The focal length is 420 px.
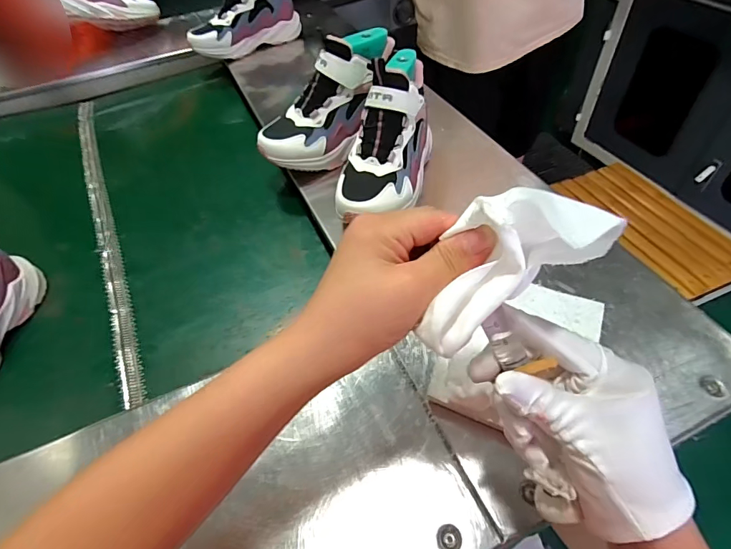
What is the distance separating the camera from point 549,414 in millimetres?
225

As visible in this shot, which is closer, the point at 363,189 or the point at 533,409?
the point at 533,409

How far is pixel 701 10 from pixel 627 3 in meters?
0.238

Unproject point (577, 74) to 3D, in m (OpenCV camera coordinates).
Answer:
(0.779, -0.736, 1.546)

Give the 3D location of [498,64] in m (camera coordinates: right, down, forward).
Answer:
(0.266, -0.421, 0.842)

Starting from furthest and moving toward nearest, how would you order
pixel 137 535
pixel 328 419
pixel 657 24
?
pixel 657 24 > pixel 328 419 > pixel 137 535

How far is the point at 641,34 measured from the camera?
131.1 cm

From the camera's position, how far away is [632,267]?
471mm

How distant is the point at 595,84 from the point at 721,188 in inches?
21.89

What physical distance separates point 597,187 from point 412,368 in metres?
0.780

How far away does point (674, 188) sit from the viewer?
1.375 meters

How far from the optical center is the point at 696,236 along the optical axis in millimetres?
813

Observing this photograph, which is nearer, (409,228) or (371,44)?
(409,228)

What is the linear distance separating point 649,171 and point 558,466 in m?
1.565

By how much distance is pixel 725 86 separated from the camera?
3.764 ft

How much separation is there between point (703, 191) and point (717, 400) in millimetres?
1242

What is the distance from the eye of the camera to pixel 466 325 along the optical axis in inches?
8.82

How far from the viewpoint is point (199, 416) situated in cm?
22.4

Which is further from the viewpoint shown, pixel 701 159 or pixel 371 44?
pixel 701 159

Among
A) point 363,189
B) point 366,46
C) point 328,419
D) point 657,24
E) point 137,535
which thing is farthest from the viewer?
point 657,24

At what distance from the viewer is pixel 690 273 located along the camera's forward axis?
0.771 meters

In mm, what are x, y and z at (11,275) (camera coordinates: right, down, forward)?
(-410, 1, 487)

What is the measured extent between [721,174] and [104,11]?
1.656 meters
